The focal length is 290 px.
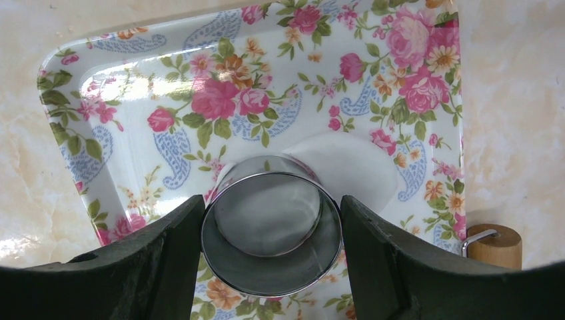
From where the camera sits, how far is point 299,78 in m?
0.160

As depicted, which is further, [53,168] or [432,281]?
[53,168]

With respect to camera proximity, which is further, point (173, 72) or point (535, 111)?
point (535, 111)

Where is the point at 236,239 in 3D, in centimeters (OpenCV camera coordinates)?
(-2.7, 4.4, 16.6)

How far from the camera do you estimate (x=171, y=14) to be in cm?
14.4

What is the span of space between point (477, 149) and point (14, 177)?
28.0cm

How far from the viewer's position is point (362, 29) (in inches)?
6.28

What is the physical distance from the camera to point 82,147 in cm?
15.2

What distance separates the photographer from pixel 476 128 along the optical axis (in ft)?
0.621

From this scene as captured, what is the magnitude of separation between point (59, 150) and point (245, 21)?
0.398 ft

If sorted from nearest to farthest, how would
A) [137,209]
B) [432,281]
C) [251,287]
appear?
[432,281], [251,287], [137,209]

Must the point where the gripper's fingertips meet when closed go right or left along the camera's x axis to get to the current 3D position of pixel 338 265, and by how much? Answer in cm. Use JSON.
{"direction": "right", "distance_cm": 4.2}

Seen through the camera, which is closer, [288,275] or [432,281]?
[432,281]

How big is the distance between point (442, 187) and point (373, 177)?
2.04 inches

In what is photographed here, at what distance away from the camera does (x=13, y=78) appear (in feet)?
0.467

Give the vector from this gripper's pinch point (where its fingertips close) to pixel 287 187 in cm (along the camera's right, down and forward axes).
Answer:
(0.7, -0.7, 1.2)

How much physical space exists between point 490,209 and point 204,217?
0.662ft

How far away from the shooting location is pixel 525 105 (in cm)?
19.1

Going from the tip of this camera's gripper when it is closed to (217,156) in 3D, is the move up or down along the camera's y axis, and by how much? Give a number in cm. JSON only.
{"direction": "up", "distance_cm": 2.4}

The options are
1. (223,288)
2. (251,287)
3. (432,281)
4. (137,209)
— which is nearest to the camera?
(432,281)

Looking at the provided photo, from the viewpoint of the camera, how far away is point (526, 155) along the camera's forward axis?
201 mm

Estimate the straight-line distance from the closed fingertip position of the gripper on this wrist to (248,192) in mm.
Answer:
19

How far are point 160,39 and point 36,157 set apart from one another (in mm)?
92

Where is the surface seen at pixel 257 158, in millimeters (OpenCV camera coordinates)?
(-14, -2, 164)

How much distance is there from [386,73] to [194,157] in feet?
0.398

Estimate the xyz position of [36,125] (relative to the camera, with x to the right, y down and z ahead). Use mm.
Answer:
(-129, -19, 149)

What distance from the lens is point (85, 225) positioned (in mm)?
166
